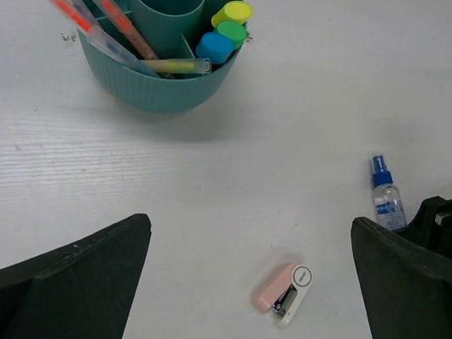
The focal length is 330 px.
How far ahead of your fingertips is the stapler near <282, 294>, counting only the way the gripper faces? 48 mm
From the fingertips, how far forward (along the gripper axis) is the blue-capped bottle near <386, 195>? 174 mm
left shift needed to align gripper with the blue-capped bottle near <386, 195>? Yes or no? No
Would you say the stapler near <282, 294> is left or right of the gripper? Right
